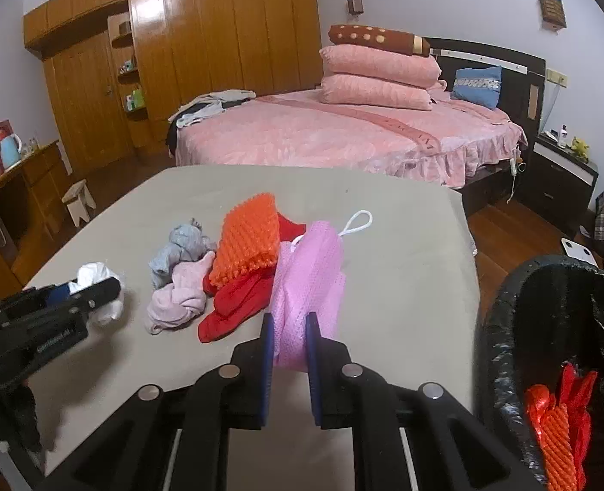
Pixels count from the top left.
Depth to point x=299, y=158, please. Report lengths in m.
approximately 0.628 m
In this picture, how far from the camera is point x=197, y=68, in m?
approximately 2.317 m
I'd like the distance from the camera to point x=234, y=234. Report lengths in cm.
approximately 23.4 cm
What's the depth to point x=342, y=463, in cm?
approximately 11.2 cm
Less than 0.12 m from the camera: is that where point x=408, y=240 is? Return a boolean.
false
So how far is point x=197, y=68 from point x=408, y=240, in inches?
approximately 123.3 in
